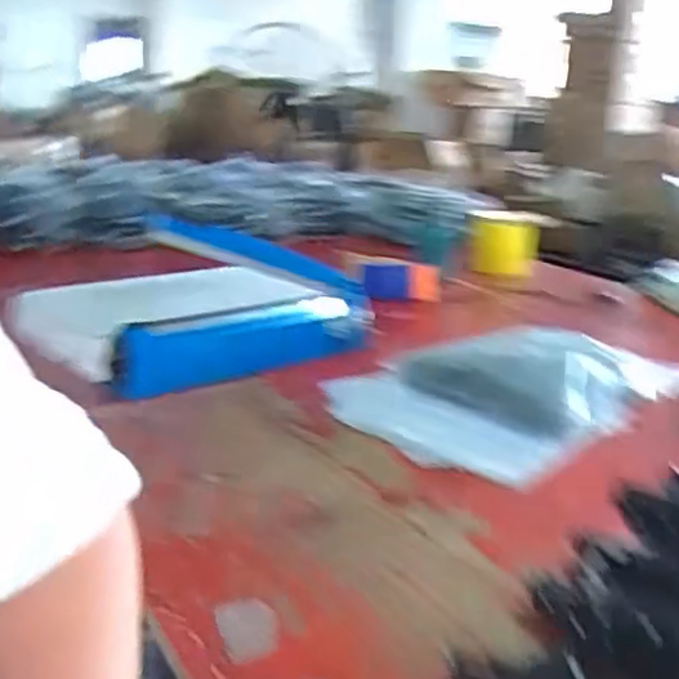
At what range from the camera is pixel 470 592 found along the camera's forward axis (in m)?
0.660

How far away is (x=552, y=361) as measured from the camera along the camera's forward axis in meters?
1.043

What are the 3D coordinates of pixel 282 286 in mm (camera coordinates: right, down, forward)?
(-92, -87, 1323)

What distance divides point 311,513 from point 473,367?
1.302ft

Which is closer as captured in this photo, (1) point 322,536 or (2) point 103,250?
(1) point 322,536

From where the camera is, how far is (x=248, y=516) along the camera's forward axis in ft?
2.512

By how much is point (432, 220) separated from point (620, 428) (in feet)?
3.607

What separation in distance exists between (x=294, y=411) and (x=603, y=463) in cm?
36.8

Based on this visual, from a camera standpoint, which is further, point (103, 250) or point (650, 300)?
point (103, 250)

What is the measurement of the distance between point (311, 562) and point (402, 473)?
0.184 meters

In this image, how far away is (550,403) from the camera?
974 mm

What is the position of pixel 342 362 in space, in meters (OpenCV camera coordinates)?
(0.005, 0.034, 1.191)

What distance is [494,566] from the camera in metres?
0.689

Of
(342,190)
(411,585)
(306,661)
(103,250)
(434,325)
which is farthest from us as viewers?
(342,190)

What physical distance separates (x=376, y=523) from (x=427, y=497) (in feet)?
0.232

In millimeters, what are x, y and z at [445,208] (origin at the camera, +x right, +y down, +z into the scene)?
(261, -323, 1962)

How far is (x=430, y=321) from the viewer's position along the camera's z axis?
4.881ft

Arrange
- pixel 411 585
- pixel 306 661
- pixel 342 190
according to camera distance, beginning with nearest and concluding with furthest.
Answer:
pixel 306 661, pixel 411 585, pixel 342 190

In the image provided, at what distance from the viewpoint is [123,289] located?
138.8cm

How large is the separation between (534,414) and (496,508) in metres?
0.217

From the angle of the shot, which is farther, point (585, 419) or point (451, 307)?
point (451, 307)

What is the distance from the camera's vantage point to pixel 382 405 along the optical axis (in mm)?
1040

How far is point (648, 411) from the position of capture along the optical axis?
1030mm
